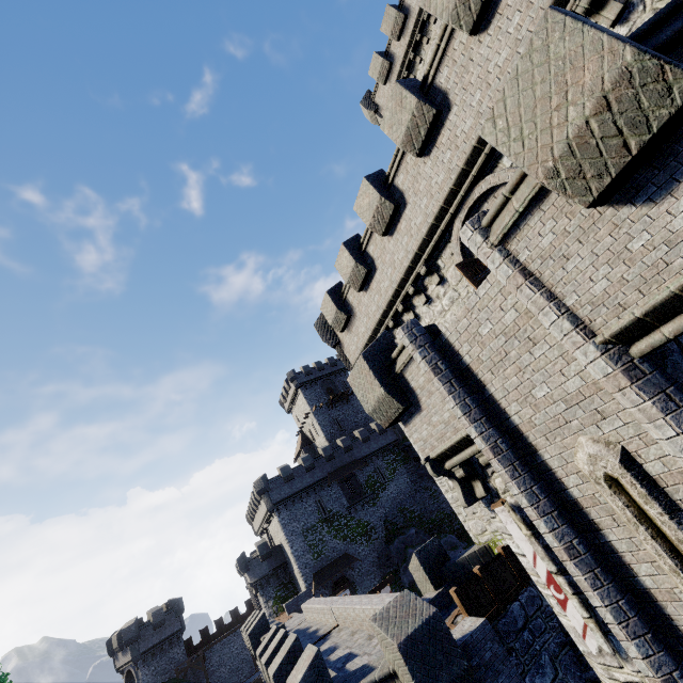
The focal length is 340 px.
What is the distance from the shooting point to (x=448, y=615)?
12.2 m

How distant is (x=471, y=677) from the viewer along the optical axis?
793 cm

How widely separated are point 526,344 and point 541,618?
9.77 meters

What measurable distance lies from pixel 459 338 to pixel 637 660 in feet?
19.2

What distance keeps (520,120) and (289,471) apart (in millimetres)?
43786

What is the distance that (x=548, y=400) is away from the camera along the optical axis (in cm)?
607

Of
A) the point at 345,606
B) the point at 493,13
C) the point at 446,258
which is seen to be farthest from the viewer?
the point at 345,606

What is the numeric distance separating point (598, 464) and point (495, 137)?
523 centimetres

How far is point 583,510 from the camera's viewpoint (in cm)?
605

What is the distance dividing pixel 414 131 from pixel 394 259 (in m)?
4.23

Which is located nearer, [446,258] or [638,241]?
[638,241]

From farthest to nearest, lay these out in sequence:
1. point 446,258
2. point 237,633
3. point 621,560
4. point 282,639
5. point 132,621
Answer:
point 237,633
point 132,621
point 282,639
point 446,258
point 621,560

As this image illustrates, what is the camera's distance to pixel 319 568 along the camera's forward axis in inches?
1507

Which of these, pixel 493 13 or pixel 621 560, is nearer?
pixel 621 560

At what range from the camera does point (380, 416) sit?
9344mm

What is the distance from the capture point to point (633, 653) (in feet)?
17.7

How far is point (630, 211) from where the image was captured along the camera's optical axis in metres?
4.15

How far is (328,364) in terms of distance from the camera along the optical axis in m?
61.3

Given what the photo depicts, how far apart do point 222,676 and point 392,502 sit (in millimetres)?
29190

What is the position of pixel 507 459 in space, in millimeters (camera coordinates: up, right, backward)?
(-2289, 3221, -6629)

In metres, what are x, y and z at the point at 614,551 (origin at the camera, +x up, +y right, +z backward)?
(-3.55, 4.61, -5.77)

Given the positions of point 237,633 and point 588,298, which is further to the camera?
point 237,633

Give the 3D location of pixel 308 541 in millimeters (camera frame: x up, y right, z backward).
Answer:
(-23181, -3771, -39562)
